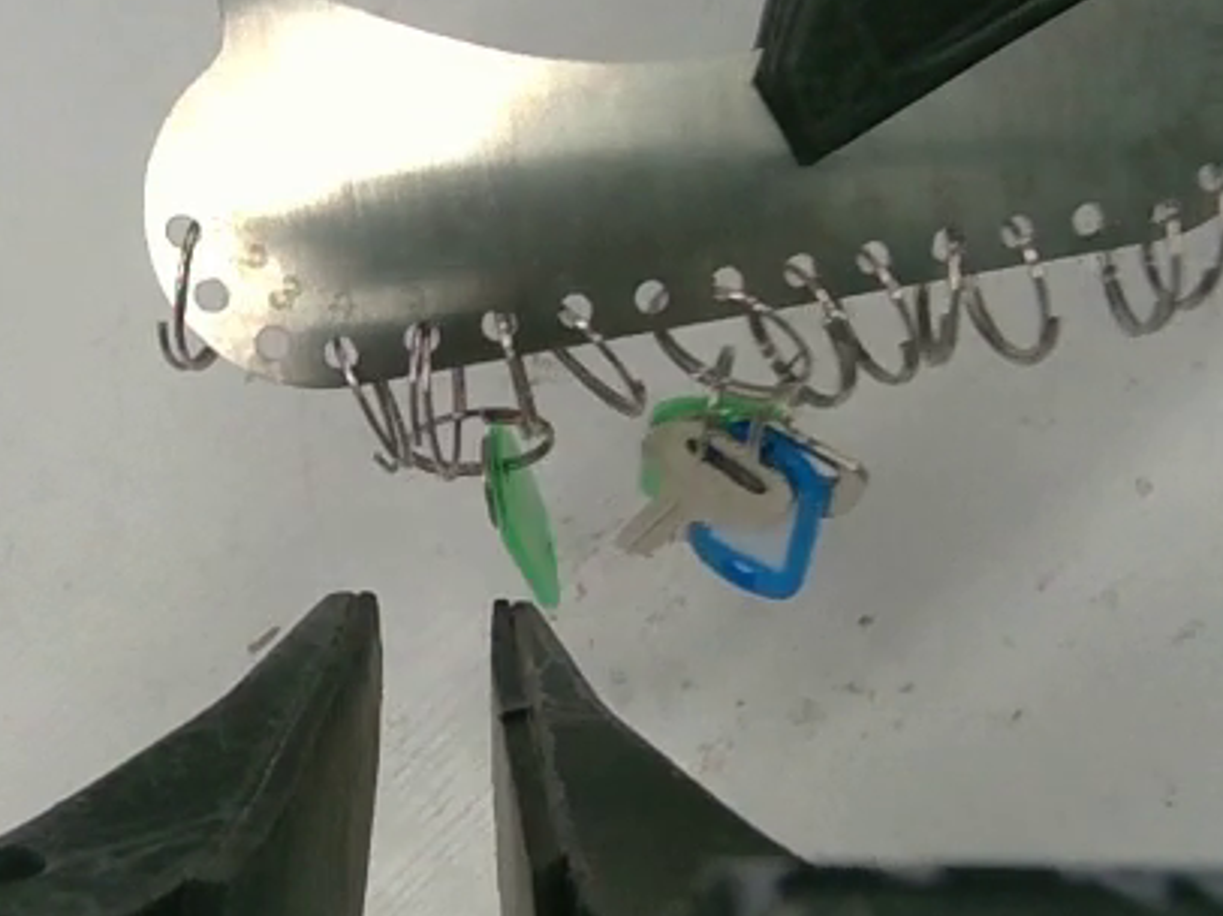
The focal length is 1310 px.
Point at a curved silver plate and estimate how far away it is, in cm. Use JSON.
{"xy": [426, 179], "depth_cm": 16.4}
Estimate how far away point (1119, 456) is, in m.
0.397
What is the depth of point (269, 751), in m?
0.096
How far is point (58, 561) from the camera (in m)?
0.428
